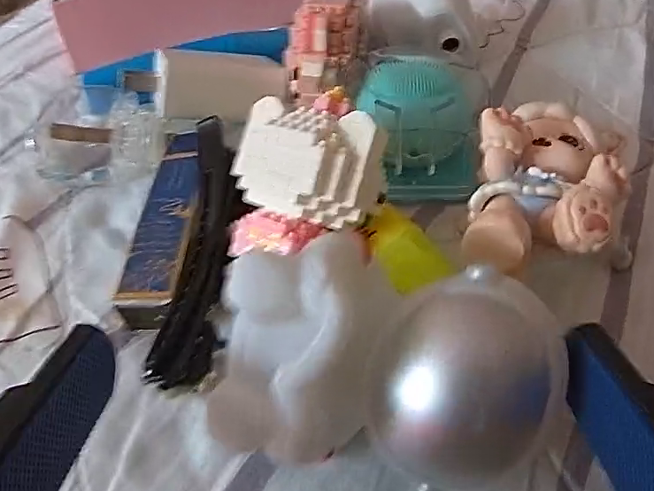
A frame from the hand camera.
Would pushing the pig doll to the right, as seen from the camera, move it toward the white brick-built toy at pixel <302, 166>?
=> no
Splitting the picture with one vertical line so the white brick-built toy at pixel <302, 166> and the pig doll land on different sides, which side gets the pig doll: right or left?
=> right
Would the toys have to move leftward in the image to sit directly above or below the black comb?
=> yes
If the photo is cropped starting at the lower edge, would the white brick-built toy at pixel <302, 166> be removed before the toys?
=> no
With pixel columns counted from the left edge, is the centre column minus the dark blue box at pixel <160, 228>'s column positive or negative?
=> positive
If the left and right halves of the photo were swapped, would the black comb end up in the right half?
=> yes
